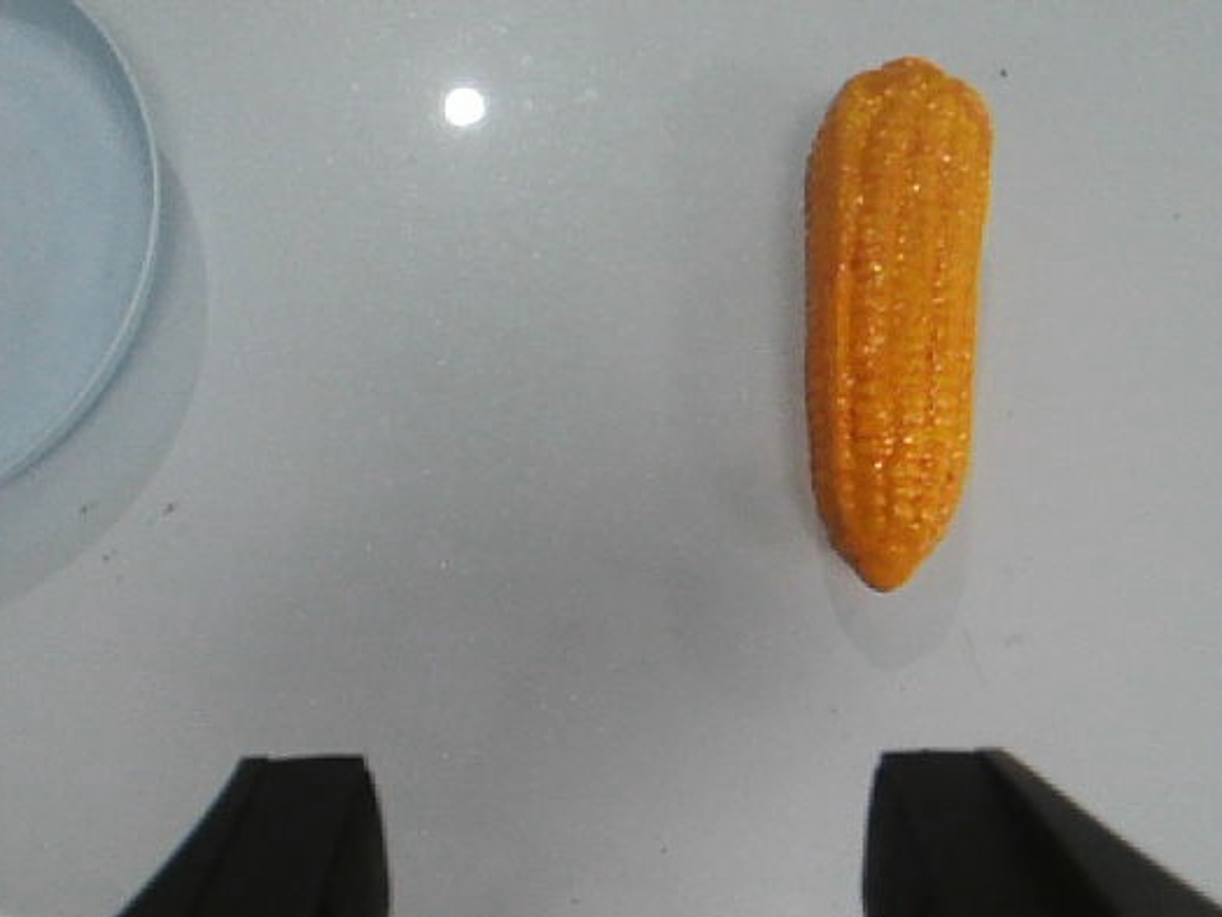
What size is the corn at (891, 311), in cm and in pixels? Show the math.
True size ≈ 13.6 cm
Endpoints: (877, 589), (904, 60)
Size in the image = √((904 − 877)² + (589 − 60)²) = 530 px
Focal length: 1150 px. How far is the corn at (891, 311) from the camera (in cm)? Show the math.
Distance from the camera = focal length × true size ÷ size in the image = 1150 × 13.6 ÷ 530 = 29.5 cm
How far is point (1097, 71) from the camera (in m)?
0.338
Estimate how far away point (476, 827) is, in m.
0.299
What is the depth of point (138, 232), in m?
0.334
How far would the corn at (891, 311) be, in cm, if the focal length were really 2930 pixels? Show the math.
Distance from the camera = focal length × true size ÷ size in the image = 2930 × 13.6 ÷ 530 = 75.2 cm
